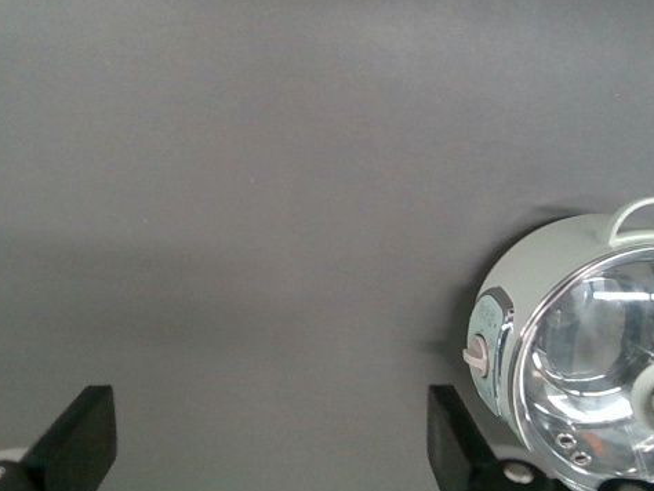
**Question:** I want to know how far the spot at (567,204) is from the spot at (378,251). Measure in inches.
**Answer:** About 8.1 inches

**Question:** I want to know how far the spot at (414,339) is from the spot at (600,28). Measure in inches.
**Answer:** About 14.7 inches

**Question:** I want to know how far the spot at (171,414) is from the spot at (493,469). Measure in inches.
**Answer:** About 22.7 inches

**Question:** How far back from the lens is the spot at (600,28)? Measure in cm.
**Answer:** About 53.1 centimetres

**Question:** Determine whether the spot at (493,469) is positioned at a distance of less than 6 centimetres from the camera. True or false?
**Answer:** False

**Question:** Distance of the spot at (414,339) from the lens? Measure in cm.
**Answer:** About 61.0 centimetres

